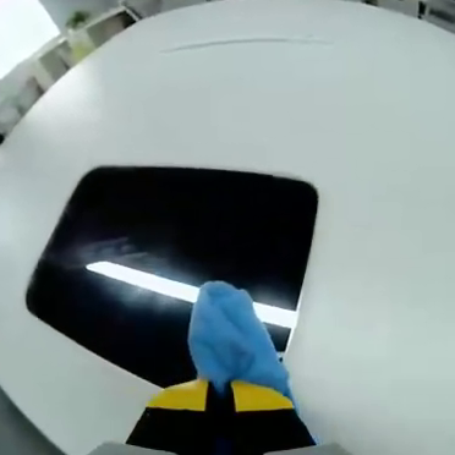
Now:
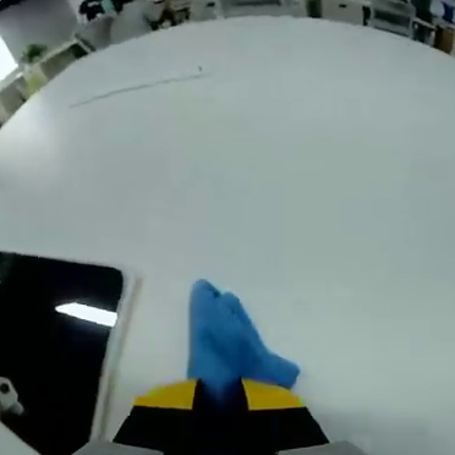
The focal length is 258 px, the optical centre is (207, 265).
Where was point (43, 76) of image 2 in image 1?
[89, 41]
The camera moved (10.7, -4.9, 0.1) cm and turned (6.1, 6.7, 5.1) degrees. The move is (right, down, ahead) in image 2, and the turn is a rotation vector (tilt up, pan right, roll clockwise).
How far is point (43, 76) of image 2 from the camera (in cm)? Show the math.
Same point in image 1: (89, 41)
Lens distortion: too large to triangulate
Depth by eye ≈ 234.4 cm
